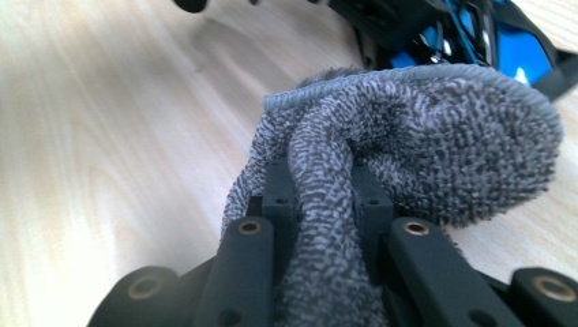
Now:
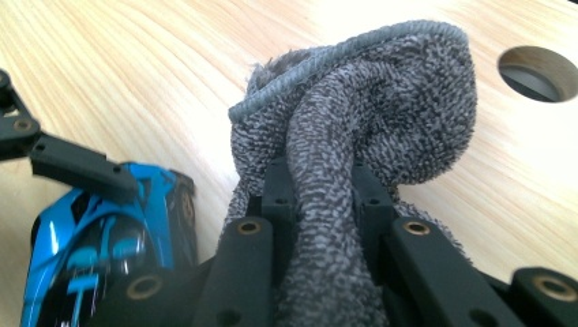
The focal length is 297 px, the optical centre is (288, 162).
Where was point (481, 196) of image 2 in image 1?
out of view
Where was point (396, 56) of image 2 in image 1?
moved
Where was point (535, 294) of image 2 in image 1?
on the gripper
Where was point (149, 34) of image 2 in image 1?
out of view
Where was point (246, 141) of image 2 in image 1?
moved
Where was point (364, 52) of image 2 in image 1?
moved
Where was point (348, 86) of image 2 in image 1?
moved
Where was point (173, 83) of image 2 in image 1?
out of view
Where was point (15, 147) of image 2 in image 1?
moved
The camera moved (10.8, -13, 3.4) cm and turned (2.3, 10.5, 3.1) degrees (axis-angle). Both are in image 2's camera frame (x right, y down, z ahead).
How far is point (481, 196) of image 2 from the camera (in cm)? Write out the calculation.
In image 1: out of view, so can't triangulate
Estimated depth ~ 15.4 cm
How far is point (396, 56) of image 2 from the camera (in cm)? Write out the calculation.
In image 1: it moved, so can't triangulate
Estimated depth ~ 8.5 cm
